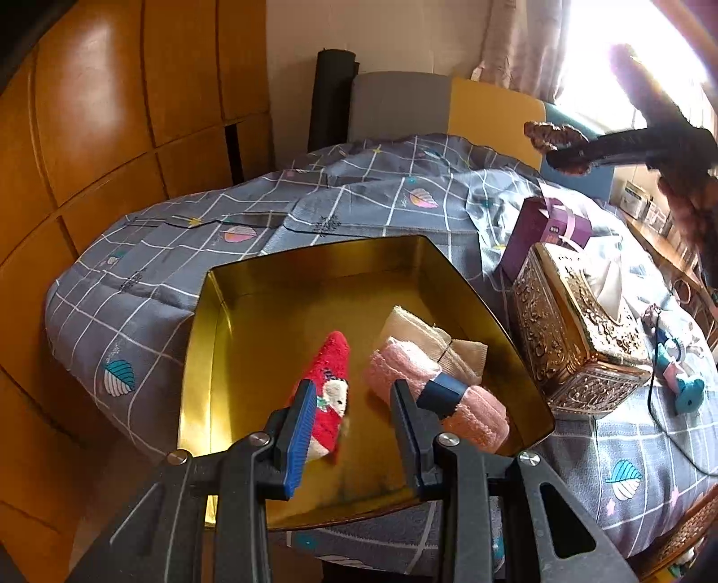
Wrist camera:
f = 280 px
What's the camera depth reading for the gold tin tray at (314, 287)?

34 cm

Report the depth value at the ornate gold tissue box at (579, 332).

16 cm

Tell me the distance from the viewpoint to the purple box at (543, 229).

27 cm

How far back from the lens is the beige folded cloth at (422, 334)?

25 cm

Looking at this photo, what's the depth of the red fuzzy sock at (330, 386)?

21 cm

I'd like to know the distance between the ornate gold tissue box at (579, 332) and the gold tin tray at (314, 287).

29 cm

How far is the red fuzzy sock at (330, 386) to the purple box at (543, 229)?

31 cm

